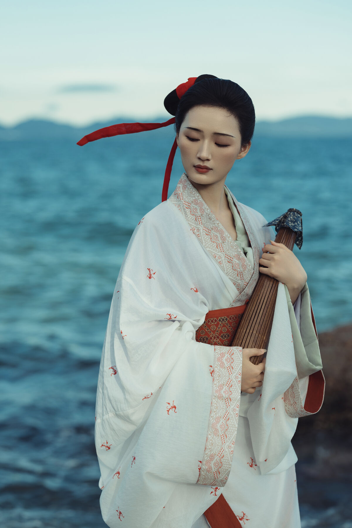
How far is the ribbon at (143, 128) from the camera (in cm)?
282.0
